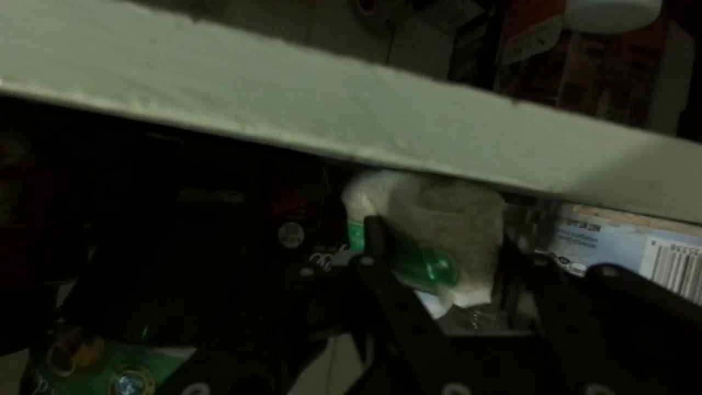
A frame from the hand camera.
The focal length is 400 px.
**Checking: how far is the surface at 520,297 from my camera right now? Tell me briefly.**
Roughly 11.8 cm from the viewpoint.

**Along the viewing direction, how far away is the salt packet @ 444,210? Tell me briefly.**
13.4 cm.

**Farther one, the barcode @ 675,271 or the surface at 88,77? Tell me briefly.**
Probably the barcode @ 675,271.

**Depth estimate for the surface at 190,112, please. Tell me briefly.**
8.5 cm from the camera.

